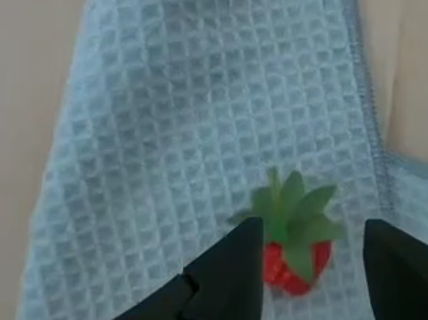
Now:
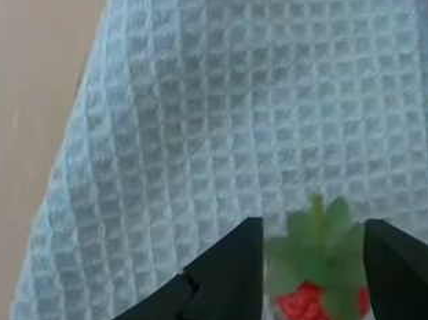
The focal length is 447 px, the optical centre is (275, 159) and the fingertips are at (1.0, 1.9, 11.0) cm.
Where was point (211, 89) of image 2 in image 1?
[176, 92]
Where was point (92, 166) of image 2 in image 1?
[80, 166]
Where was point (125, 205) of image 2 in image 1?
[111, 197]
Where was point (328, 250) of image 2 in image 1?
[287, 215]
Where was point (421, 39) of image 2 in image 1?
[350, 34]
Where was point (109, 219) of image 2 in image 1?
[98, 209]
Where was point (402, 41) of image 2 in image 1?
[334, 38]
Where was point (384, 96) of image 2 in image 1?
[324, 85]
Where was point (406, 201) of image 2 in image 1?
[351, 171]
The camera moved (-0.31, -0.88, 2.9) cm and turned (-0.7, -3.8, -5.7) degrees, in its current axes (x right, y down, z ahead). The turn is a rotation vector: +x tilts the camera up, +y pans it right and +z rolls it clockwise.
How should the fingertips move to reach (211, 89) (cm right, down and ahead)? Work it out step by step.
In image 1: (176, 92)
Lens distortion: small
Without the rotation = (176, 92) rotated by (0.7, 3.8, 5.7) degrees = (214, 79)
Parallax in y = 79 − 89 = -10 px
Pixels from centre = 79 − 159 = -80 px
Depth = (focal length × move down − pixels from centre × move ahead) / parallax = (447 × (-0.88) − (-80) × 2.9) / (-10) = (-393.36 − (-232)) / (-10) = -161.36 / (-10) = 16.1 cm
Right of the camera = (x − centre x) × depth / focal length = (211 − 275) × 16.1 / 447 = -2.3 cm
Down from the camera = (y − centre y) × depth / focal length = (89 − 159) × 16.1 / 447 = -2.5 cm
Offset = (right, down, depth) − fingertips = (-2.3, -2.5, 16.1) − (1.0, 1.9, 11.0) = (-3.3, -4.4, 5.1) cm
Between the fingers? no
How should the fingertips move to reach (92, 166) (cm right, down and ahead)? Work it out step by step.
In image 1: (80, 166)
Lens distortion: small
Without the rotation = (80, 166) rotated by (0.7, 3.8, 5.7) degrees = (115, 143)
Parallax in x = 115 − 92 = 23 px
Pixels from centre = 115 − 275 = -160 px
Depth = (focal length × move right − pixels from centre × move ahead) / parallax = (447 × (-0.31) − (-160) × 2.9) / 23 = (-138.57 − (-464)) / 23 = 325.43 / 23 = 14.1 cm
Right of the camera = (x − centre x) × depth / focal length = (92 − 275) × 14.1 / 447 = -5.8 cm
Down from the camera = (y − centre y) × depth / focal length = (166 − 159) × 14.1 / 447 = 0.2 cm
Offset = (right, down, depth) − fingertips = (-5.8, 0.2, 14.1) − (1.0, 1.9, 11.0) = (-6.8, -1.7, 3.1) cm
Between the fingers? no
